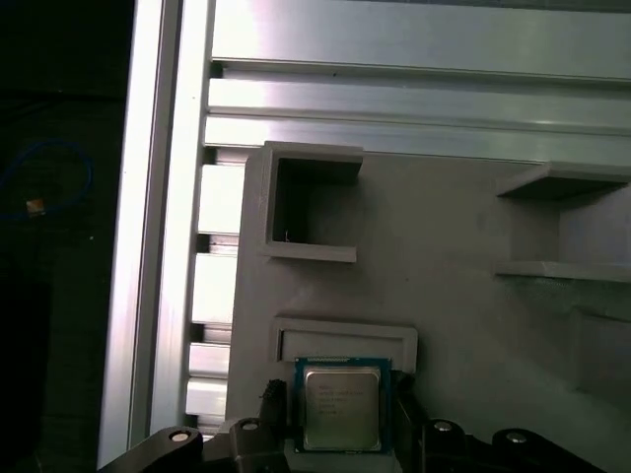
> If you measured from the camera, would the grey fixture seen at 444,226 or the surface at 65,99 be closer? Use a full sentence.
Between the surface at 65,99 and the grey fixture seen at 444,226, the nearer to the camera turns out to be the grey fixture seen at 444,226.
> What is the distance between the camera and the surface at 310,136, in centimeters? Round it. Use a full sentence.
From the viewpoint of this photo, the surface at 310,136 is 18 centimeters away.
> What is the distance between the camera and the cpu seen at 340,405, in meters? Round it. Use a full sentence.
The cpu seen at 340,405 sits 0.15 meters from the camera.
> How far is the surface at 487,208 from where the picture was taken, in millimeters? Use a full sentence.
From the lens, the surface at 487,208 is about 167 millimeters away.
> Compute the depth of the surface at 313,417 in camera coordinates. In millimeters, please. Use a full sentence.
The surface at 313,417 is at a depth of 150 millimeters.
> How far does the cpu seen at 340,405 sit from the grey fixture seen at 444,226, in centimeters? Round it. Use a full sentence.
The distance separating the grey fixture seen at 444,226 and the cpu seen at 340,405 is roughly 9 centimeters.
